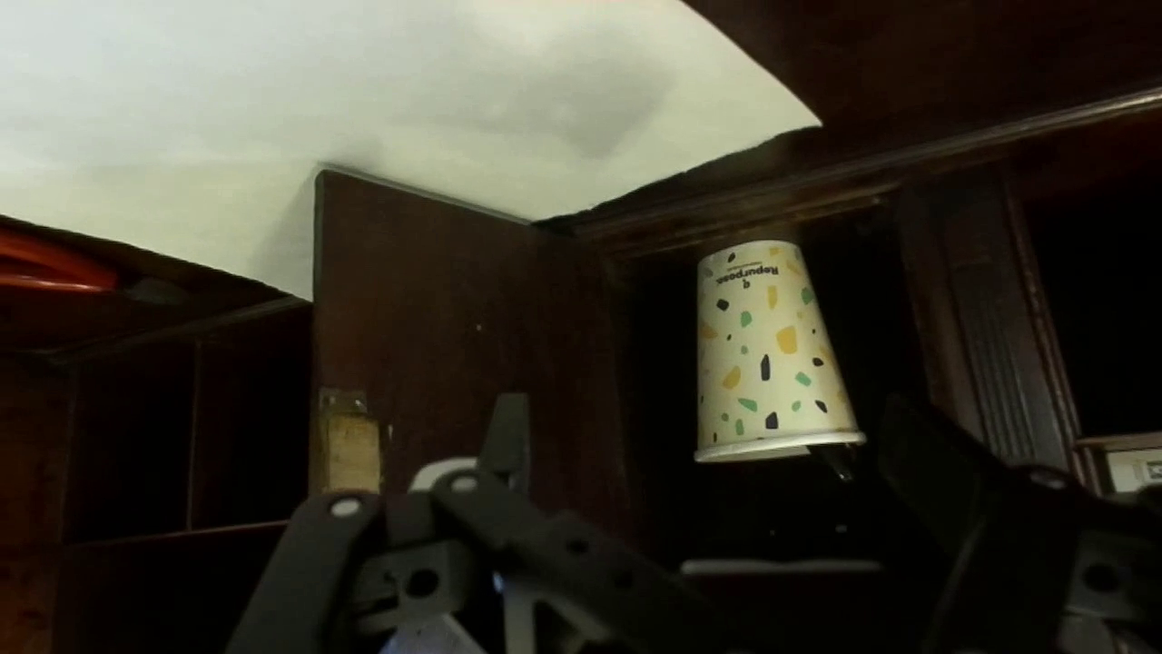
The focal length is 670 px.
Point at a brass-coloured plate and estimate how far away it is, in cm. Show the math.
Pixel: (352, 450)
Endpoints: (314, 440), (380, 440)
Apparent size = 380 − 314 = 66 px
True size ≈ 2.2 cm
Distance from the camera = focal length × true size ÷ apparent size = 670 × 2.2 ÷ 66 = 22.3 cm
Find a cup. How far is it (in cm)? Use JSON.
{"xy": [763, 354], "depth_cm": 33.4}
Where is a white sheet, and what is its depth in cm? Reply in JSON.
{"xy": [271, 81], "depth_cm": 22.3}
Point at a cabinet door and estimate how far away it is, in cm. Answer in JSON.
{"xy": [426, 310], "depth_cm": 27.4}
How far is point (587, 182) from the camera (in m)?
0.306
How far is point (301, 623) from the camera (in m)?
0.083
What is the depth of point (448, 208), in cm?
30.0
